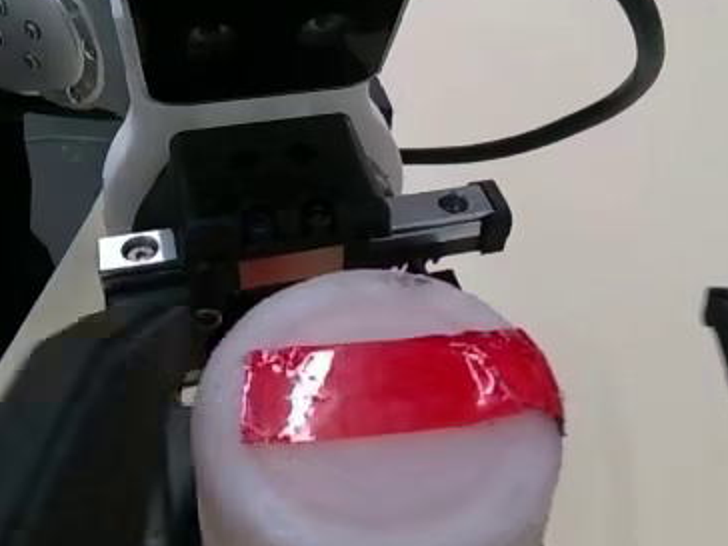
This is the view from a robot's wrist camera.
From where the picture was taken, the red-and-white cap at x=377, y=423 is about 8.7 cm away.
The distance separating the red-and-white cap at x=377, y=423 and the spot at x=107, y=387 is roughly 2.9 cm.
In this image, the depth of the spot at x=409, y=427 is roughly 8.7 cm.
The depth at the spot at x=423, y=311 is 9.8 cm.
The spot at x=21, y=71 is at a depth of 24.7 cm.
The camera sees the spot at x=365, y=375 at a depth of 9.1 cm.
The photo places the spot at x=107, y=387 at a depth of 7.4 cm.
